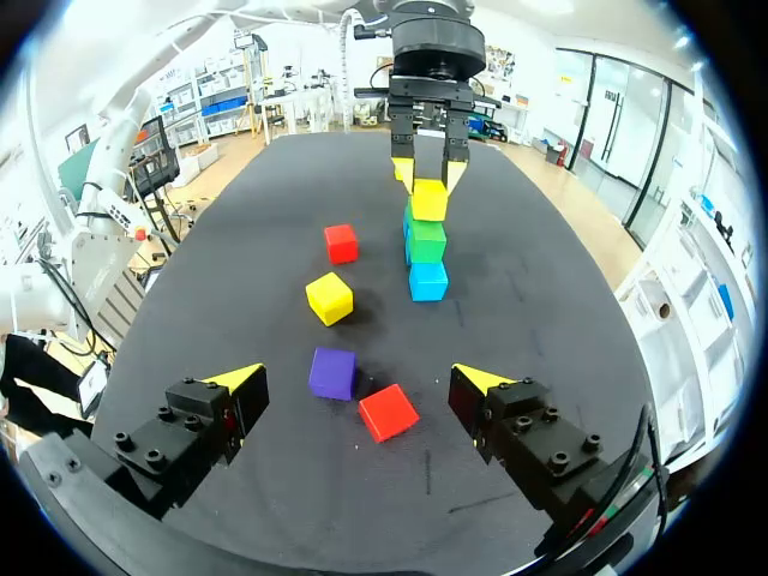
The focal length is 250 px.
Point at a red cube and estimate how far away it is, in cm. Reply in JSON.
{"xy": [340, 237], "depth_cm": 27.0}
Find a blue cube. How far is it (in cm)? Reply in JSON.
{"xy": [427, 279], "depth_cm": 23.2}
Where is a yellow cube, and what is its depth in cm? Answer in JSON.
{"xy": [329, 297], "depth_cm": 21.4}
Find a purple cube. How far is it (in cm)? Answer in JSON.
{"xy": [331, 375], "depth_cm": 16.7}
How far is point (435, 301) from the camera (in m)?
0.251
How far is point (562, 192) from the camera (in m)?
2.313
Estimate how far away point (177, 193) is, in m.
2.068
